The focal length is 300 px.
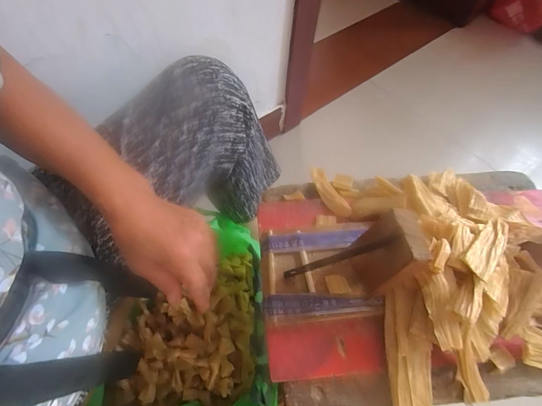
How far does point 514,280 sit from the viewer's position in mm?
266

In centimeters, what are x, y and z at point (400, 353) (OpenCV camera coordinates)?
(10.5, 12.2, 24.4)

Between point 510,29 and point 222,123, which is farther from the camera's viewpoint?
point 510,29

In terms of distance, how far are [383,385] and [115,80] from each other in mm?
550

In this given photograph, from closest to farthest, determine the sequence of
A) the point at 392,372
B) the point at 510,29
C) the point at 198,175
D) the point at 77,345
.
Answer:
the point at 392,372 → the point at 77,345 → the point at 198,175 → the point at 510,29

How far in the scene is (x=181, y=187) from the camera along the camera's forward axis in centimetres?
40.1

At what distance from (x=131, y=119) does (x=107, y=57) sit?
0.590 ft

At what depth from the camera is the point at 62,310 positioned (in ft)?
0.867

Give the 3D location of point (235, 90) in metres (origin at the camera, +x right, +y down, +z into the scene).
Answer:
(-0.047, -0.147, 0.395)

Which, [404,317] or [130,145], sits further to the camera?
[130,145]

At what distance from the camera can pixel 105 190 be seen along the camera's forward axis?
0.285 m

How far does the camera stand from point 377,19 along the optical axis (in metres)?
1.253

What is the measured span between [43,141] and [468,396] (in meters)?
0.438

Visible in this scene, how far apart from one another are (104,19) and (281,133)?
1.972 feet

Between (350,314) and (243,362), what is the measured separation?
12.75 inches

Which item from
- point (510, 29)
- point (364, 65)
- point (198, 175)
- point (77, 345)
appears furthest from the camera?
point (510, 29)

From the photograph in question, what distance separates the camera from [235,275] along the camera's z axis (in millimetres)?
563

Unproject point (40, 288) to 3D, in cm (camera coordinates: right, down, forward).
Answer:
(-20.5, 7.6, 26.8)

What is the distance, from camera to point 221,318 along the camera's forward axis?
0.496 metres

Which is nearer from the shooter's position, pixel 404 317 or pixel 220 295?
pixel 404 317

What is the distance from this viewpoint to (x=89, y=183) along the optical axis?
28.5 centimetres

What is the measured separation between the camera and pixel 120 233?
28.2 centimetres

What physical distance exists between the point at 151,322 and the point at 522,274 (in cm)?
51.4
